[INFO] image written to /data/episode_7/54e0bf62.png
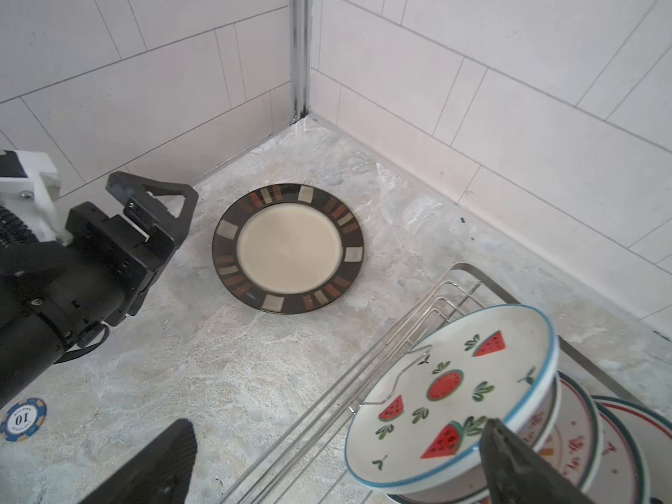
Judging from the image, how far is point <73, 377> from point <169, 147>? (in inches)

About 13.7 inches.

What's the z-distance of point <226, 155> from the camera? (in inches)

About 23.6 inches.

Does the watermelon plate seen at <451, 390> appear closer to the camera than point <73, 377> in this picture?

Yes.

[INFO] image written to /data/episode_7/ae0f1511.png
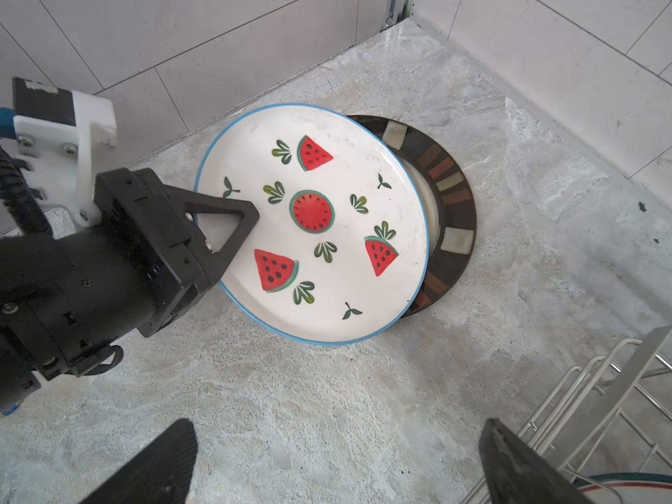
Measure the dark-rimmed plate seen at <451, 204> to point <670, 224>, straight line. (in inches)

About 9.5 inches.

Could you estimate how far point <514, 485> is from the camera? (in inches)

About 2.9 inches.

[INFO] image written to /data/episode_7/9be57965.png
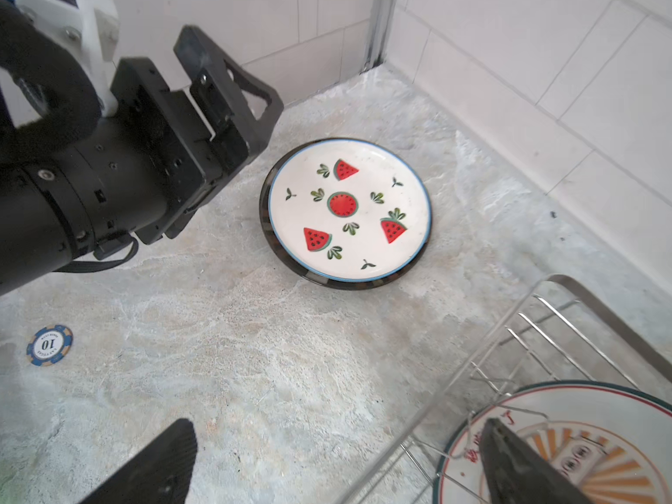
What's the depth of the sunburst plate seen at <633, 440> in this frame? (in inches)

About 8.1 inches.

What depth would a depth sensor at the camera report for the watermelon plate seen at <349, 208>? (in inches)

About 15.2 inches.

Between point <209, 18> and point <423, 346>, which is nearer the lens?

Point <423, 346>.

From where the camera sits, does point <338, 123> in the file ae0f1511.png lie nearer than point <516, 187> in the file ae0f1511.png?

Yes.

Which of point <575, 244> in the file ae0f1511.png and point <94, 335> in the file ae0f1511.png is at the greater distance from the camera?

Point <575, 244> in the file ae0f1511.png.

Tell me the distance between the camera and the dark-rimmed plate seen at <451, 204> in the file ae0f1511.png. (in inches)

About 11.9 inches.

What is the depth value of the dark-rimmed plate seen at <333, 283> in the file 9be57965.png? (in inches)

About 13.0 inches.

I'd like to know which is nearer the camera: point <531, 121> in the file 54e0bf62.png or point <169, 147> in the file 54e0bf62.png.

Point <531, 121> in the file 54e0bf62.png.

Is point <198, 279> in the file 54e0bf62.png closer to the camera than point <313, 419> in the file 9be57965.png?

No.

